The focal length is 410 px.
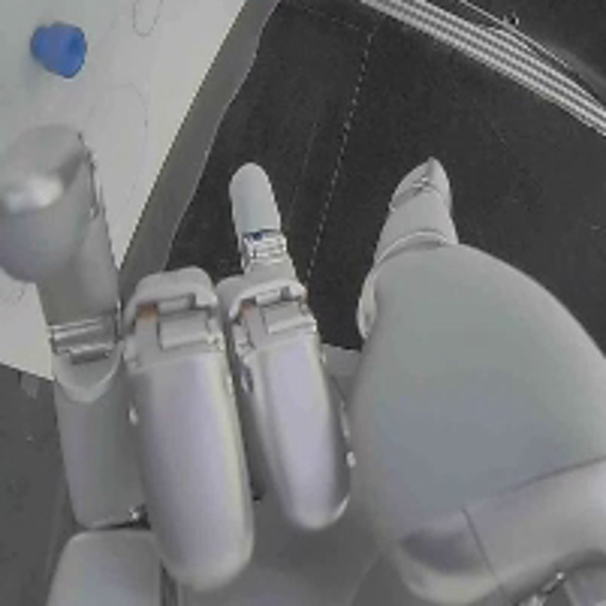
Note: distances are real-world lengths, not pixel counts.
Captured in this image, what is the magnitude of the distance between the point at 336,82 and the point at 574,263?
0.62 m

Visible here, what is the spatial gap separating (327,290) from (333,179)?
0.587ft

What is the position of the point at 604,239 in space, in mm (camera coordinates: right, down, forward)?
(684, -98, 752)

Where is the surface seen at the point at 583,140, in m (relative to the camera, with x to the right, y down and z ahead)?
(0.672, -0.303, 0.785)

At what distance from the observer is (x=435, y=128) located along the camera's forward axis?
0.80 m

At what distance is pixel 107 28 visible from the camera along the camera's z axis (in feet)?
0.48

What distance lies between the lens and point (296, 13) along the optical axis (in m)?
0.83

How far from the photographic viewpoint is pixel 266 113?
797mm

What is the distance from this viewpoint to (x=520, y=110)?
0.80 m

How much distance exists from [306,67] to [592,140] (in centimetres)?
71.2

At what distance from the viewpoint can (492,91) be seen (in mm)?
803

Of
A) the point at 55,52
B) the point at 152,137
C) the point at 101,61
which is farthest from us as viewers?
the point at 152,137

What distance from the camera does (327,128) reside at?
79.8 cm

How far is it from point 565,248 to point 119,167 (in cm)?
86.2

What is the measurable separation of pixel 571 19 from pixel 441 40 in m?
0.32

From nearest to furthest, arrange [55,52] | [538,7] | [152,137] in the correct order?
[55,52] → [152,137] → [538,7]

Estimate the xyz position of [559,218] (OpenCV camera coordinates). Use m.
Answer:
(0.559, -0.137, 0.761)

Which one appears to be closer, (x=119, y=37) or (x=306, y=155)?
(x=119, y=37)

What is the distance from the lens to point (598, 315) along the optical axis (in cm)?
73.2

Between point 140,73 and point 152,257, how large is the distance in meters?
0.14

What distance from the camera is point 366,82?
0.81m

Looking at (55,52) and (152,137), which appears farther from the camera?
(152,137)

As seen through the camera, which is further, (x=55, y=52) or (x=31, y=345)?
(x=31, y=345)
